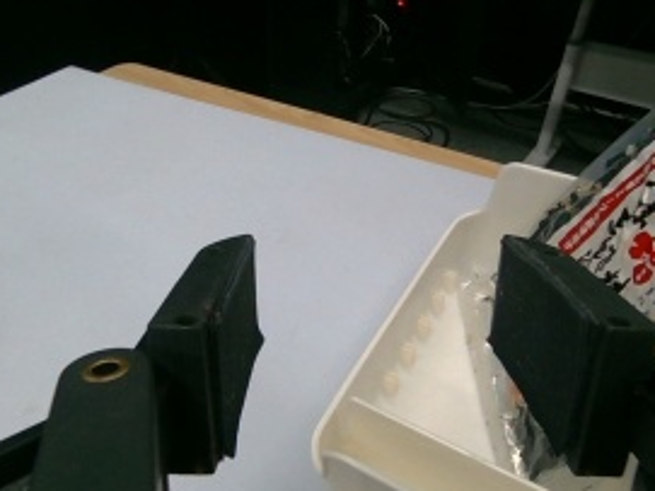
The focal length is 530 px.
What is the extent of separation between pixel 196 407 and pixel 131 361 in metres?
0.01

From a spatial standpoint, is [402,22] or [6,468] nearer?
[6,468]

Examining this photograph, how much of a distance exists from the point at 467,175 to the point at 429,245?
0.11 m

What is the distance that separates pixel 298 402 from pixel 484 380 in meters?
0.11

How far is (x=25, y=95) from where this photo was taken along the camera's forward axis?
2.072ft

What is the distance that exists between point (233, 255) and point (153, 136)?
50.2 cm

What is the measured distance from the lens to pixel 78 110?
60.2 cm

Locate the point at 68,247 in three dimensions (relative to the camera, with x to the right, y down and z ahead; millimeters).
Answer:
(-210, 2, 426)

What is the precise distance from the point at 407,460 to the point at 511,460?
0.07m

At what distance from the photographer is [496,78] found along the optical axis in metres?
2.04

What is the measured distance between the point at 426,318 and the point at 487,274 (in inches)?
2.35

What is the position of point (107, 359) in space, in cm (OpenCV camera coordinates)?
(-2.9, 1.5, 7.0)

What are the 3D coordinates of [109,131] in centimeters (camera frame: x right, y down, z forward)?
(-23.3, -12.1, 56.4)

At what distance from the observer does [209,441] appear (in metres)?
0.07

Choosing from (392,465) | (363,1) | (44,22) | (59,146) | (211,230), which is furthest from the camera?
(363,1)

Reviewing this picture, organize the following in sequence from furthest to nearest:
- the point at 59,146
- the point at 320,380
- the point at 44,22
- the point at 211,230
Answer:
the point at 44,22 → the point at 59,146 → the point at 211,230 → the point at 320,380

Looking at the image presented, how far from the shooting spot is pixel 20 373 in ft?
1.10

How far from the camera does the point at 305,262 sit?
1.334 feet

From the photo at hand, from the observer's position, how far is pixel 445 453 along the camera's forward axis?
222mm

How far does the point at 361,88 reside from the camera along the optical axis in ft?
6.14

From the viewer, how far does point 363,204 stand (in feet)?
1.51

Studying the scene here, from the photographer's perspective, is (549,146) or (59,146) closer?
(59,146)

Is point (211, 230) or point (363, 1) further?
point (363, 1)
